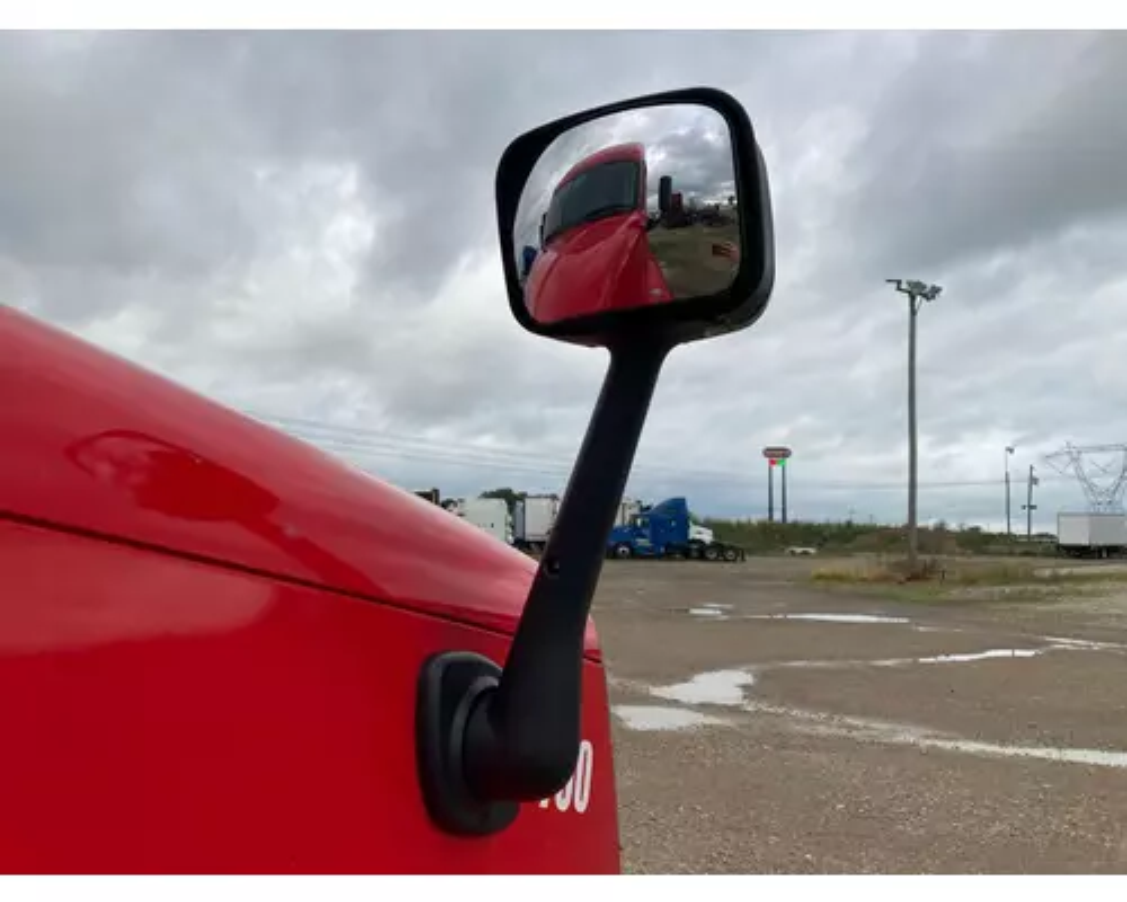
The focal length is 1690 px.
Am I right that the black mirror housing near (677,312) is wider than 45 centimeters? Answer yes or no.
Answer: No.
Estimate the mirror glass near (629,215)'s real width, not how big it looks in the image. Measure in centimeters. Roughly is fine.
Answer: Around 22 centimeters across.
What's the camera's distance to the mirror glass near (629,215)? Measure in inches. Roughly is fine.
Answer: Depth: 57 inches.
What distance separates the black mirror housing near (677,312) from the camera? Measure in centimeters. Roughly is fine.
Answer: About 146 centimeters.
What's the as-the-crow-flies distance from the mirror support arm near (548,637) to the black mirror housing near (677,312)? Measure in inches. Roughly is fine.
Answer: roughly 12 inches
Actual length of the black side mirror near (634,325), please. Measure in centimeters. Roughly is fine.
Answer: I'd put the black side mirror near (634,325) at 68 centimeters.
